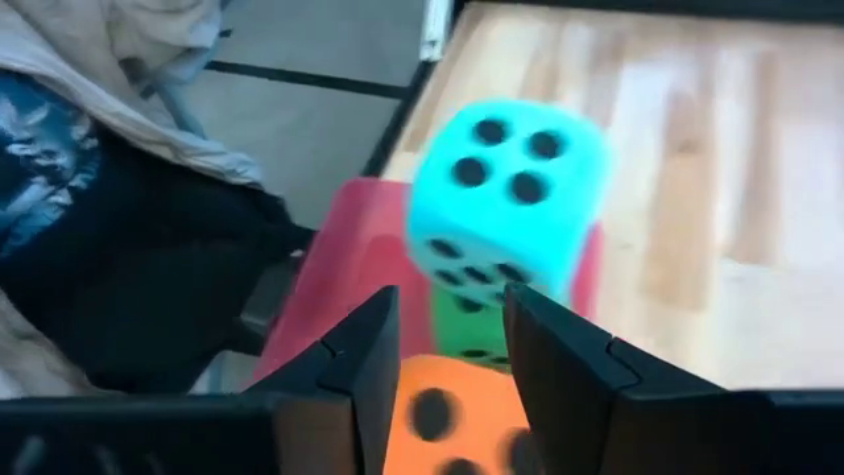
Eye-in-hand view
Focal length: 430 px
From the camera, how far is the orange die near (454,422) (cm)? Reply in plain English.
13.9 cm, roughly.

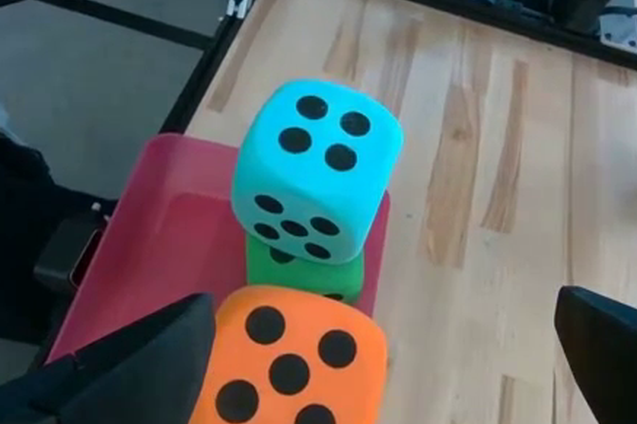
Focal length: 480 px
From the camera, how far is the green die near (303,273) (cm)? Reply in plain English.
30.4 cm, roughly.

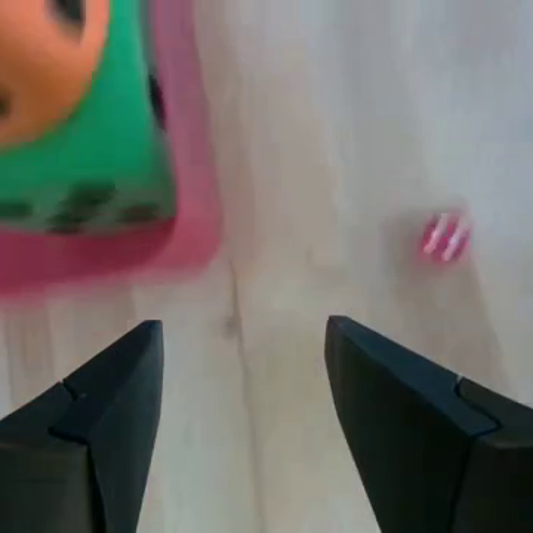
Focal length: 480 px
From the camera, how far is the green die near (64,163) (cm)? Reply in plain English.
13.5 cm, roughly.

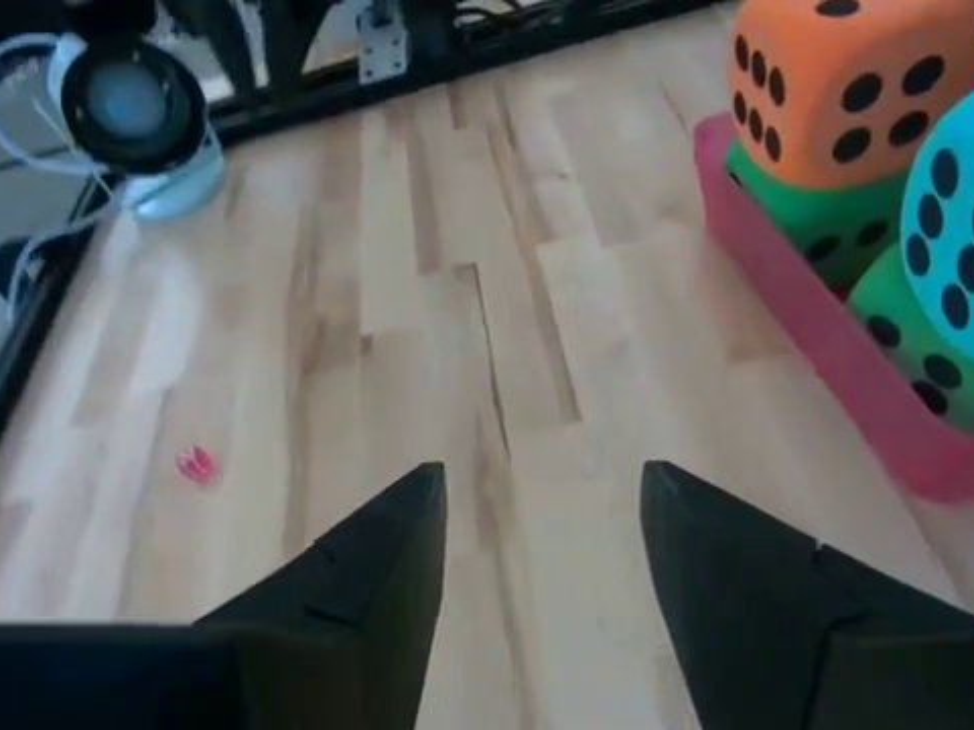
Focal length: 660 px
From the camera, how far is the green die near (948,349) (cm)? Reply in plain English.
26.2 cm, roughly.

